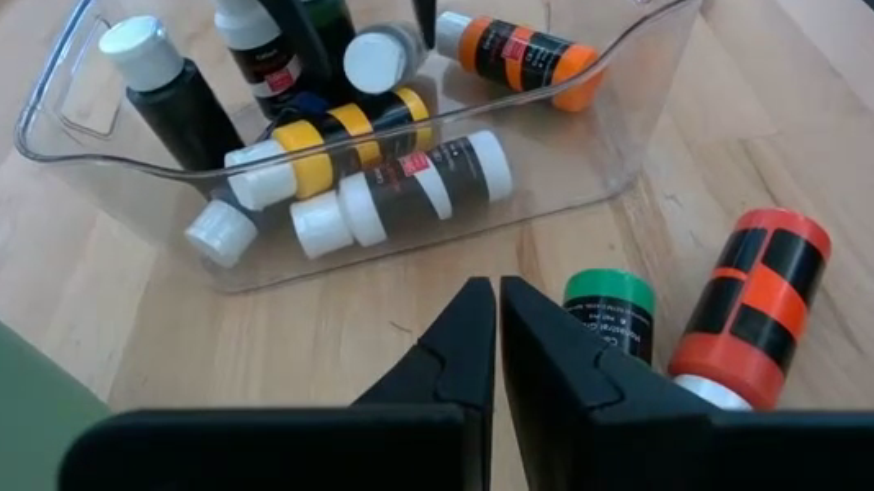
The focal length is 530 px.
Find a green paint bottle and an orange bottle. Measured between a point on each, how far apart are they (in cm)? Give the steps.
Green paint bottle: pixel (609, 297), depth ≈ 19.2 cm
Orange bottle: pixel (514, 56), depth ≈ 28.8 cm
Difference in the image plane ≈ 11.5 cm
Depth difference = 28.8 − 19.2 = 9.6 cm
Total distance = √(difference in the image plane² + depth difference²) = √(11.5² + 9.6²) = 15.0 cm
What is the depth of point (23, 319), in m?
0.269
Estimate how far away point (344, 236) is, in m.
0.239
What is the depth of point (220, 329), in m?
0.248
